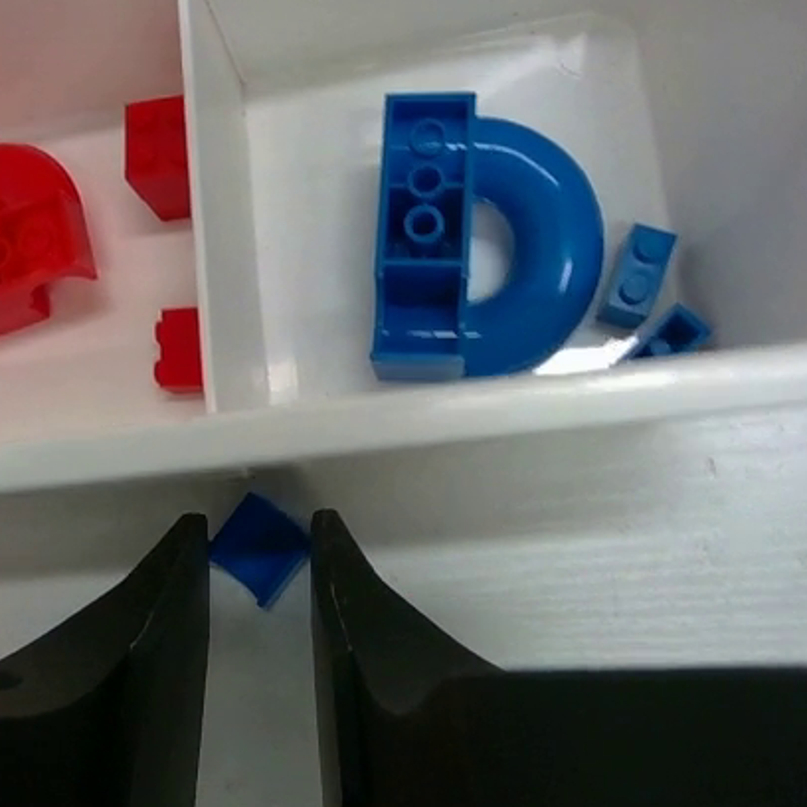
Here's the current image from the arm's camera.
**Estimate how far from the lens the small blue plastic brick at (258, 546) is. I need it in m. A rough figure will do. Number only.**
0.15

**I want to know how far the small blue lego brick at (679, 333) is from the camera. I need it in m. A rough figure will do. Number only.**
0.14

